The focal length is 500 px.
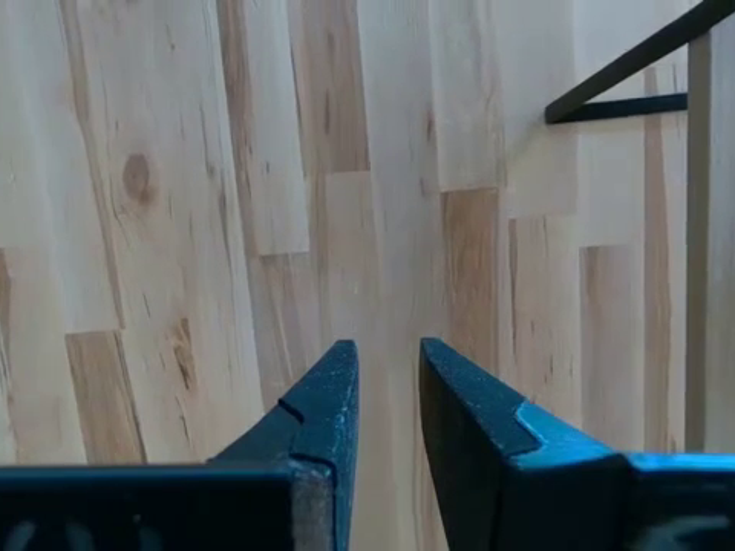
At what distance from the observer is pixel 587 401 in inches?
14.01

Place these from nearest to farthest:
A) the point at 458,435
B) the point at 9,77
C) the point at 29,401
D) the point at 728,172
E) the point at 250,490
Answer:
the point at 250,490
the point at 458,435
the point at 728,172
the point at 9,77
the point at 29,401

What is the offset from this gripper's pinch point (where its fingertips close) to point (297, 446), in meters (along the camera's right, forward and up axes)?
(-0.014, -0.049, -0.002)

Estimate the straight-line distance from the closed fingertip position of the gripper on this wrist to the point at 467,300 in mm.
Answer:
240

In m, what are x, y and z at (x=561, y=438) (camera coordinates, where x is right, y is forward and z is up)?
(0.025, 0.065, -0.021)

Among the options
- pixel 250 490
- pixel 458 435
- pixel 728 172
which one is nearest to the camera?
pixel 250 490

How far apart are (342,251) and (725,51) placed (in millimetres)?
219

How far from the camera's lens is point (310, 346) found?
34.2 centimetres

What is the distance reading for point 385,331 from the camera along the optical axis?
0.342m

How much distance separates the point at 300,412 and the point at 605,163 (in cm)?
32.3

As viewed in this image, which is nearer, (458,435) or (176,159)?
(458,435)

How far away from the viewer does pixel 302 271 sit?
1.095 feet

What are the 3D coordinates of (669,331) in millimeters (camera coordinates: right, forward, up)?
(208, 351, -39)

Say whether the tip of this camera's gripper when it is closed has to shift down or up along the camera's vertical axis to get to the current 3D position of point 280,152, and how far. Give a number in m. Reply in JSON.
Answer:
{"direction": "up", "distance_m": 0.099}

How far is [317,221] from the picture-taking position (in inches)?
12.96

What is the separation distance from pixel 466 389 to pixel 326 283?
260 millimetres

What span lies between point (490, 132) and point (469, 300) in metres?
0.112

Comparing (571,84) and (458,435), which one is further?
(571,84)

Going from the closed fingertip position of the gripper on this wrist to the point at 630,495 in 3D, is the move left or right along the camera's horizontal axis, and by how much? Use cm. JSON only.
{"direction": "right", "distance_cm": 1.6}

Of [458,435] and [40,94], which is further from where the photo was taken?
[40,94]

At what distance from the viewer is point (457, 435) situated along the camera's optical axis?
79 mm

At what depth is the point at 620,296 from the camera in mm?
345

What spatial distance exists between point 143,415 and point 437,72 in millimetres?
308

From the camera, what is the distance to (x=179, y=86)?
313 millimetres

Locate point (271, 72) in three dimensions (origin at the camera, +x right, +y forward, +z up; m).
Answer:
(-0.062, 0.314, 0.130)

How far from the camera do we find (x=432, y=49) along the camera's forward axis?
0.317m

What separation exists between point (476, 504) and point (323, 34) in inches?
12.08
